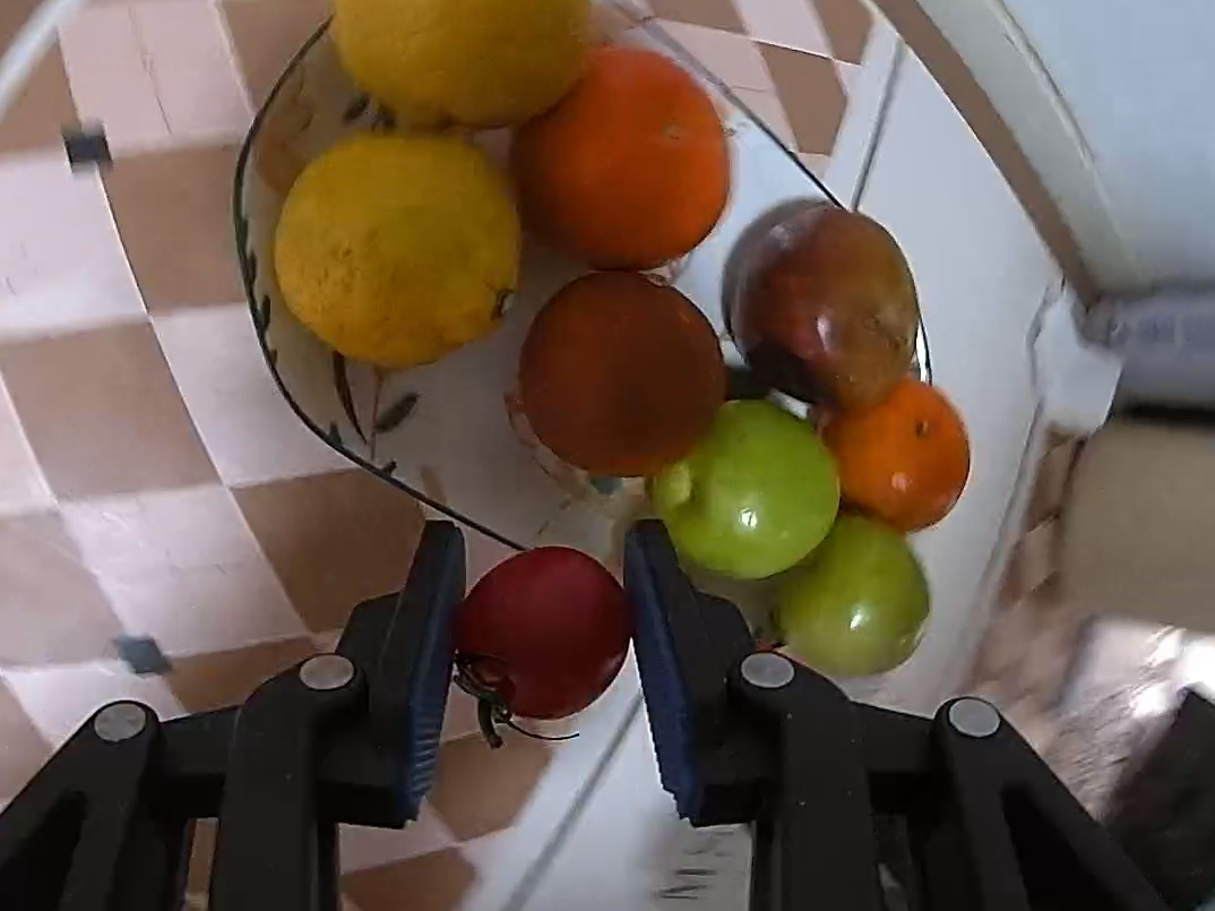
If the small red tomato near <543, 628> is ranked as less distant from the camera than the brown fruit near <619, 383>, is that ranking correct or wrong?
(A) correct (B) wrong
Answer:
A
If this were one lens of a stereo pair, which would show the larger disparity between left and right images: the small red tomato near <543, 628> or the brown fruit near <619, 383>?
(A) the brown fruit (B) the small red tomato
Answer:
B
